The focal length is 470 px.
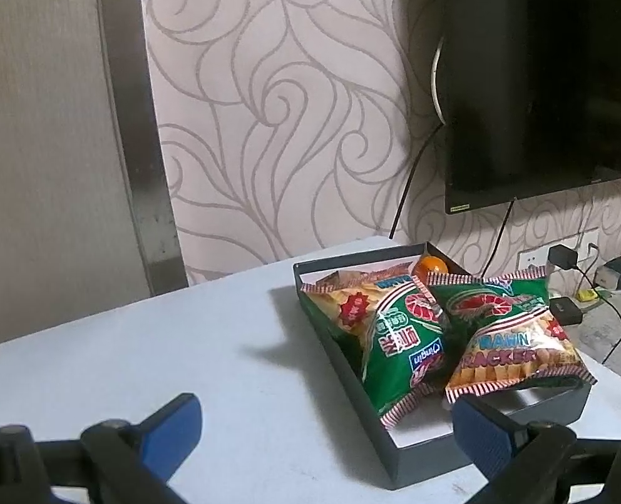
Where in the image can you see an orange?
(429, 266)

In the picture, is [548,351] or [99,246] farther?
[99,246]

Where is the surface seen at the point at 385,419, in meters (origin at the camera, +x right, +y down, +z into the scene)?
(0.056, 0.126, 0.329)

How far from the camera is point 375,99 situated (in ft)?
2.44

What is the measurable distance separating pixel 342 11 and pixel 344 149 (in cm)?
23.1

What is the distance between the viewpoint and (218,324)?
1.636ft

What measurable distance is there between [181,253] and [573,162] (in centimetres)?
80.8

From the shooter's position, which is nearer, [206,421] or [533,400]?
[533,400]

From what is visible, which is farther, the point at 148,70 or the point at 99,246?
the point at 99,246

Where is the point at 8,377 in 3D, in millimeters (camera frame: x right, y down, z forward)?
(-340, 133, 425)

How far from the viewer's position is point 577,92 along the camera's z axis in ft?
2.66

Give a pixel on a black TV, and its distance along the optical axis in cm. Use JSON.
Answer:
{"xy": [558, 58], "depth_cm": 75.9}

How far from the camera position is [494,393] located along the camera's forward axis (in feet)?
0.98

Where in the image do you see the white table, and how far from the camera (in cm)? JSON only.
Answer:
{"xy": [101, 365], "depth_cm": 44.2}

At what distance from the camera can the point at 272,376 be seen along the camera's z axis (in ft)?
1.35

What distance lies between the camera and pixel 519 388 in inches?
11.67

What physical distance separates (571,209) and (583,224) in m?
0.08

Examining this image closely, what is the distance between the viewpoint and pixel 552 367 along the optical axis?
0.29 meters

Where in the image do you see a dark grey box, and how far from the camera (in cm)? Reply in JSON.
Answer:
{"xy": [420, 464], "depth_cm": 27.3}

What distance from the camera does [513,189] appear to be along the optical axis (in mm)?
825

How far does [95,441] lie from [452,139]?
737 mm
